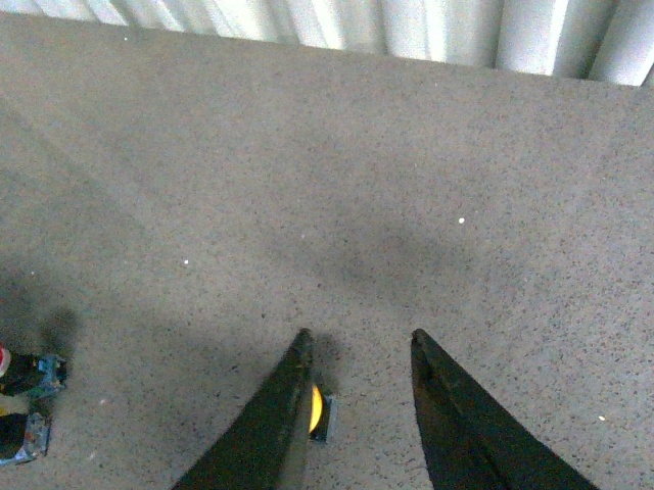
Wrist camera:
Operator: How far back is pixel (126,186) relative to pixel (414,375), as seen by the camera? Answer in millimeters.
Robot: roughly 389 millimeters
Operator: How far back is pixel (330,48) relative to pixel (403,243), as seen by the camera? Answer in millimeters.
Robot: roughly 175 millimeters
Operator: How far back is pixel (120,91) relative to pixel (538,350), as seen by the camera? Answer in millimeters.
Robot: roughly 282 millimeters
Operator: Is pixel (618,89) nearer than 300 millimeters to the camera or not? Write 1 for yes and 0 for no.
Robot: 0
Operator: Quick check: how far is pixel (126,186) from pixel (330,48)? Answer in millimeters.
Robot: roughly 322 millimeters
